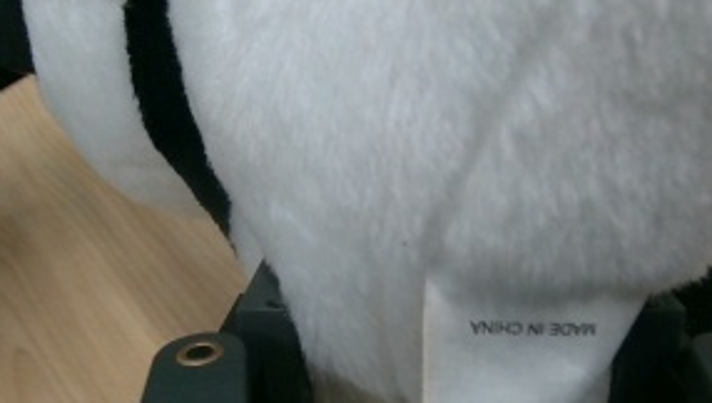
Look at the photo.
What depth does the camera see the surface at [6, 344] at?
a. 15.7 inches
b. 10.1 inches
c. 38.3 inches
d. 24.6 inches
b.
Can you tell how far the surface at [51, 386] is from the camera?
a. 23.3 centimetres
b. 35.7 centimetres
a.
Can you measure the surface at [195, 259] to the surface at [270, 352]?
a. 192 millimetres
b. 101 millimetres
a.
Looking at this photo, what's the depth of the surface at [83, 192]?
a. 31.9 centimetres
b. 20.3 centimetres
a.
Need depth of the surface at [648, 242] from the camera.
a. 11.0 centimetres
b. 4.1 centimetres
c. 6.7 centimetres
c.
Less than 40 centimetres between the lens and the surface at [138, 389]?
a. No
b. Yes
b.
